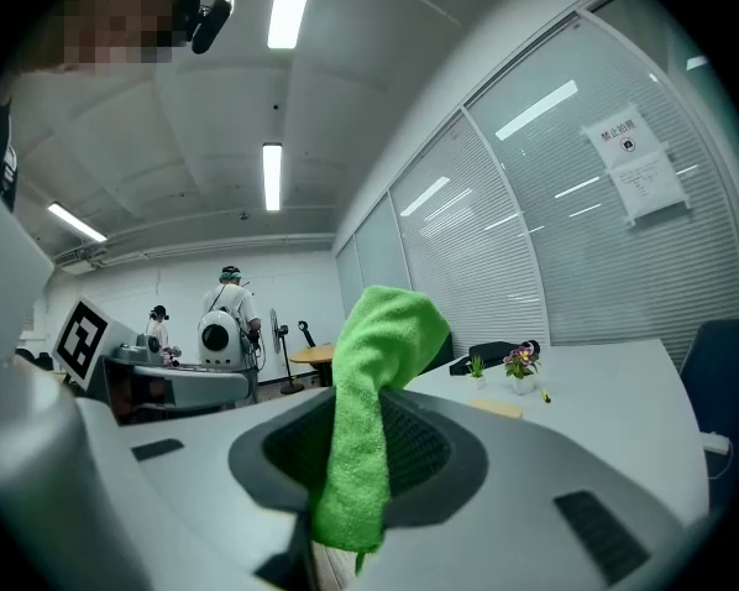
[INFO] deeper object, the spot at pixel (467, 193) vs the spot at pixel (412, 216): the spot at pixel (412, 216)
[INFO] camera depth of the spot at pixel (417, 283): 1.72 metres
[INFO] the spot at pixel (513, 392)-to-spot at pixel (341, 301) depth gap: 3.30 metres
